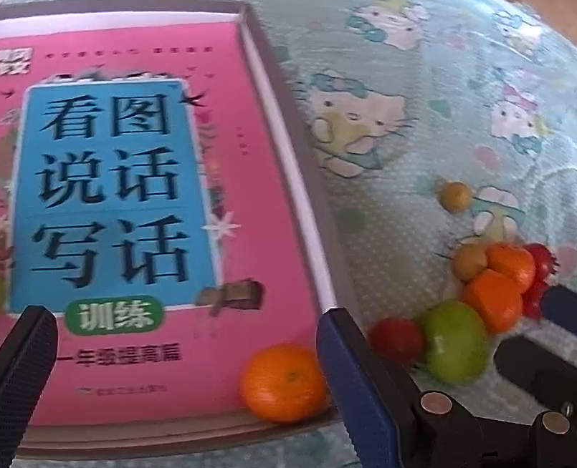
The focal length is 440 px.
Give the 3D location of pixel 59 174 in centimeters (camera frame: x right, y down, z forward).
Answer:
(-13.2, -3.4, 23.0)

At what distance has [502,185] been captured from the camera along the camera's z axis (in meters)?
0.355

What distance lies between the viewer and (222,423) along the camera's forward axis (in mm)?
194

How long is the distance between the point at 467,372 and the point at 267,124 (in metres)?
0.205

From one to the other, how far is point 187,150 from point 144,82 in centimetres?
6.8

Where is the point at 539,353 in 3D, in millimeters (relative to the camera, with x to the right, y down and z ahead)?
(96, 45, 143)

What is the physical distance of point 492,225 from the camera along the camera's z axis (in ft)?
1.085

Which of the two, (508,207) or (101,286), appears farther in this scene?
(508,207)

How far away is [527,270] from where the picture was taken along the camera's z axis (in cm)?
28.6

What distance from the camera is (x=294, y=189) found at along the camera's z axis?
0.269 m

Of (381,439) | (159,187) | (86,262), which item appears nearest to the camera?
(381,439)

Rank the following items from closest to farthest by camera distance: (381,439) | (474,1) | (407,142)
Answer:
(381,439) → (407,142) → (474,1)

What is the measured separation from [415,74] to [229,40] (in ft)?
0.601

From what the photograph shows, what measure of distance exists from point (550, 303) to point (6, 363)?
222 millimetres

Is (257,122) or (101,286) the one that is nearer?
(101,286)

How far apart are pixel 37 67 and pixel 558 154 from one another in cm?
49.1

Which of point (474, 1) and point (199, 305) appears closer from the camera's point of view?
point (199, 305)

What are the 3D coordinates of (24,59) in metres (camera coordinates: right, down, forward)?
(-0.189, -0.128, 0.262)

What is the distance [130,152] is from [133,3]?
13.3 cm

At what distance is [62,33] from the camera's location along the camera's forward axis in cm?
28.1

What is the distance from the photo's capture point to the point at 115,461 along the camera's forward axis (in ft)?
0.587

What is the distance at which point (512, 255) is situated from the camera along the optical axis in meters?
0.288

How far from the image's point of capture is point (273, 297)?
0.237 meters
